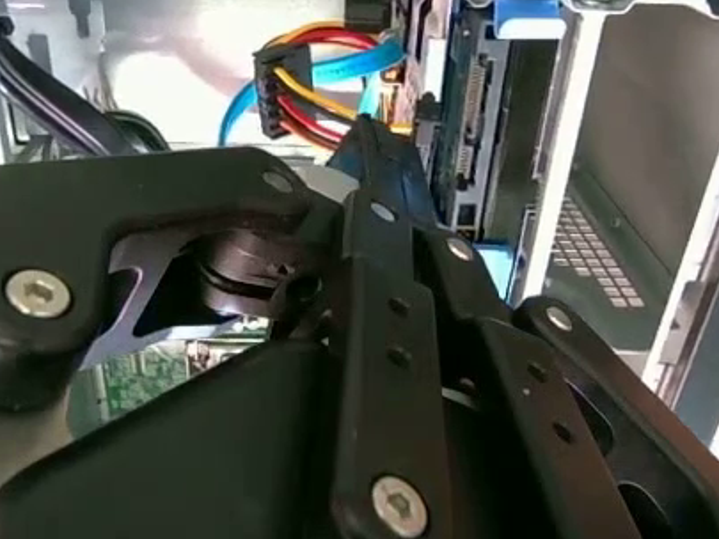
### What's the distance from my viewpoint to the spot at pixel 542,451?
The depth is 82mm.

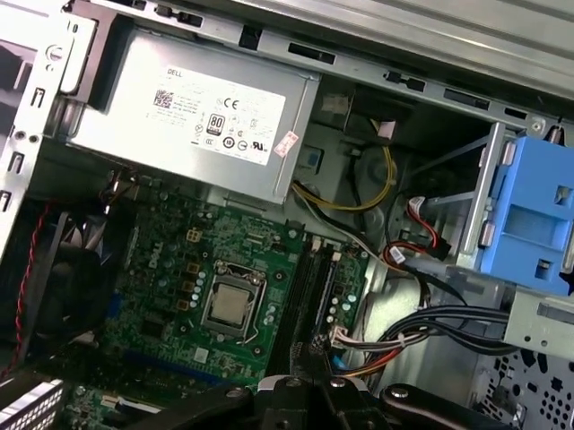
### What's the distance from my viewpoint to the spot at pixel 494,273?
The depth is 194mm.

